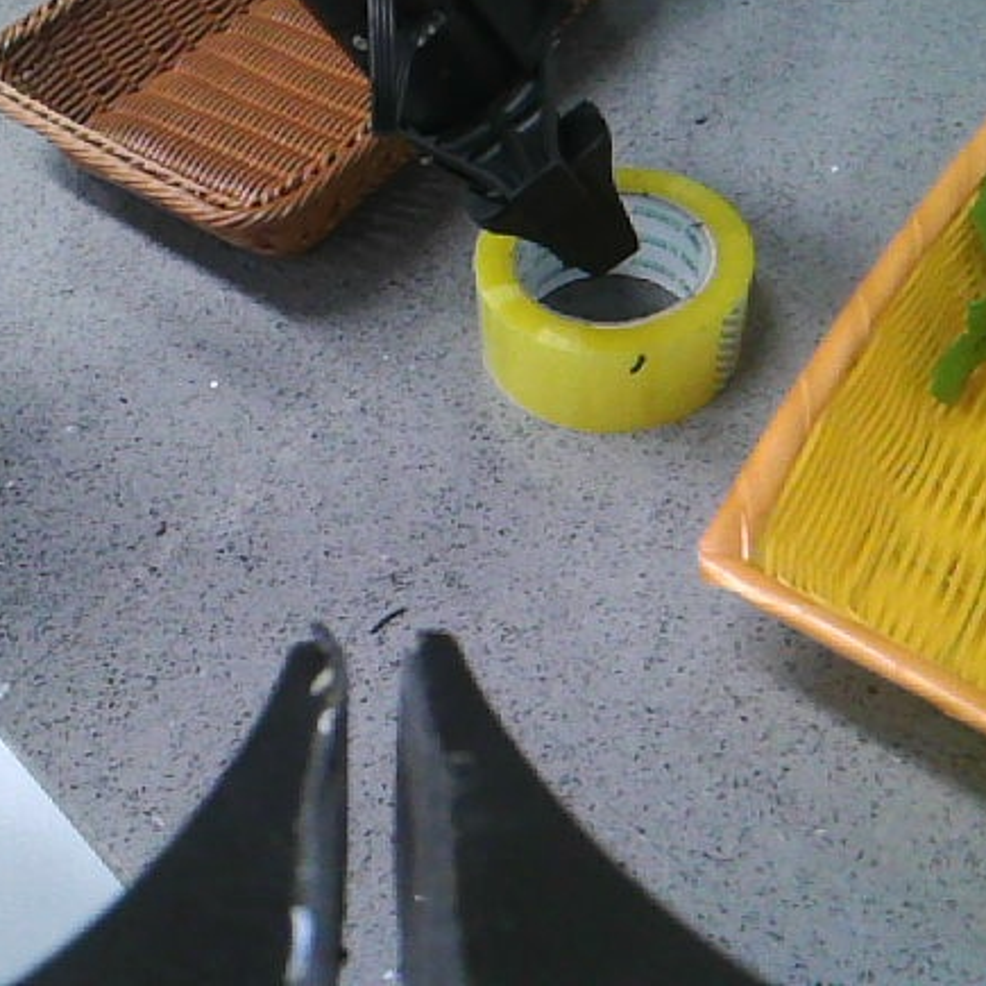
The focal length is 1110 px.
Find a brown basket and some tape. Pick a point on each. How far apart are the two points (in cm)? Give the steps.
Brown basket: at (177, 73), depth ≈ 66.7 cm
Tape: at (638, 368), depth ≈ 43.1 cm
Offset across the image ≈ 28.5 cm
Depth offset = 66.7 − 43.1 = 23.6 cm
Straight-line distance = √(offset across the image² + depth offset²) = √(28.5² + 23.6²) = 37.0 cm
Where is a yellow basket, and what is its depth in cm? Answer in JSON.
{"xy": [894, 520], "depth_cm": 39.5}
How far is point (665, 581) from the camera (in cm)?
41.1
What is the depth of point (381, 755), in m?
0.389
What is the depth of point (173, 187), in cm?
50.3
